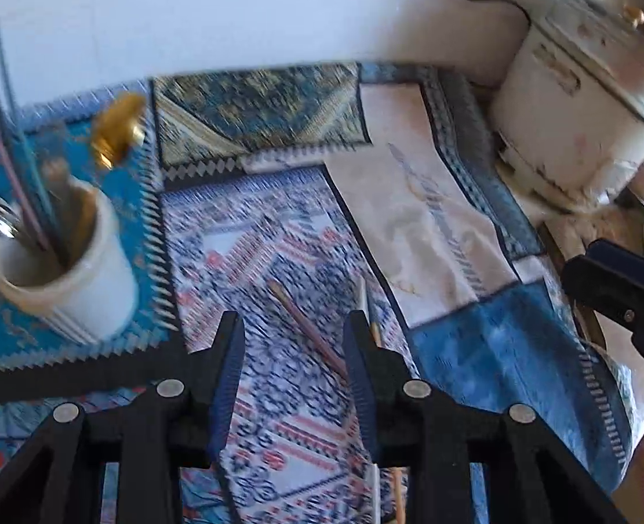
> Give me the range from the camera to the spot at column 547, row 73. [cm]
32.1 cm
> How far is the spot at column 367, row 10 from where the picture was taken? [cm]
32.0 cm
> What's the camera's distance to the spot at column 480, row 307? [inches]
12.3 in
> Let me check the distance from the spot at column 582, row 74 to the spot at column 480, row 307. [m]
0.291 m
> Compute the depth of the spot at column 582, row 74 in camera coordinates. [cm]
28.1 cm
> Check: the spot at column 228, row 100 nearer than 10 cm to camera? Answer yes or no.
No
